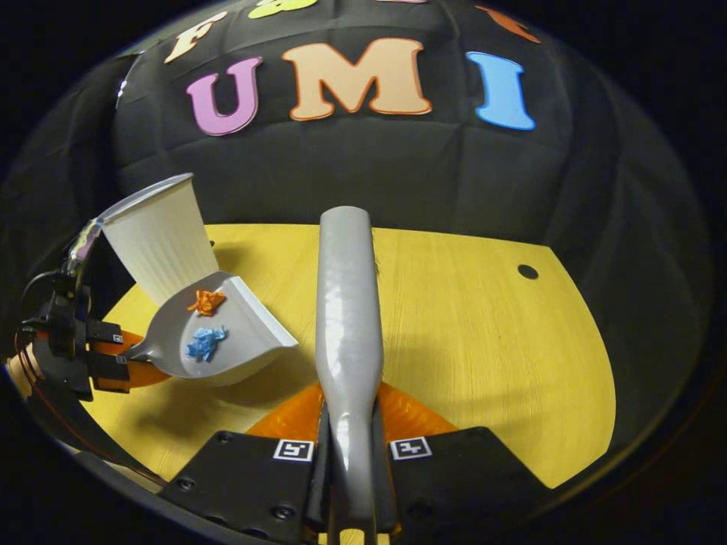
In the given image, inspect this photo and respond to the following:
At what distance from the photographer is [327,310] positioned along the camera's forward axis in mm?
118

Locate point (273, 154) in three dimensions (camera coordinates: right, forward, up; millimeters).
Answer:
(-229, 528, 348)

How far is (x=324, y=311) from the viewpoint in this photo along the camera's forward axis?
0.12 meters

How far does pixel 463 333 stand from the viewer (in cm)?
34.7

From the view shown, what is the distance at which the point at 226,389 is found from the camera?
261 millimetres

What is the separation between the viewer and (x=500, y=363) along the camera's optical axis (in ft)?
0.97

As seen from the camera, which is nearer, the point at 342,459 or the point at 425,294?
the point at 342,459

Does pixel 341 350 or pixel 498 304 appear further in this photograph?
pixel 498 304

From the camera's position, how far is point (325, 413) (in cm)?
9.1

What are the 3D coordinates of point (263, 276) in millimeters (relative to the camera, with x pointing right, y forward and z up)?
(-206, 471, -9)

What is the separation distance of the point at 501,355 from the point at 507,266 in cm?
27.5

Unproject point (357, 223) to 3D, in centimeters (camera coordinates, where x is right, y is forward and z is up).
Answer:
(-0.4, 14.6, 3.4)

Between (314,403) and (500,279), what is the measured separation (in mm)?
474

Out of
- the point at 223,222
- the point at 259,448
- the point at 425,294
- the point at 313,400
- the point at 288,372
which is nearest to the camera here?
the point at 259,448

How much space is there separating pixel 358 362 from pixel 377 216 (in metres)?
0.58

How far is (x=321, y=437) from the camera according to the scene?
73mm

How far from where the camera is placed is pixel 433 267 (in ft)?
1.61

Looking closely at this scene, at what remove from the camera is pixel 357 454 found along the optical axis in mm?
75

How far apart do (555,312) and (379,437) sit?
470 millimetres

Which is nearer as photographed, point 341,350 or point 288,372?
point 341,350

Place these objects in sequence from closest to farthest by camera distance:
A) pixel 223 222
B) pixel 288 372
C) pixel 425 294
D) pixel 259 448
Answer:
pixel 259 448
pixel 288 372
pixel 425 294
pixel 223 222

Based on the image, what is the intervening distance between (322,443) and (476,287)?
439mm

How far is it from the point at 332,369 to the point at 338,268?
0.06m
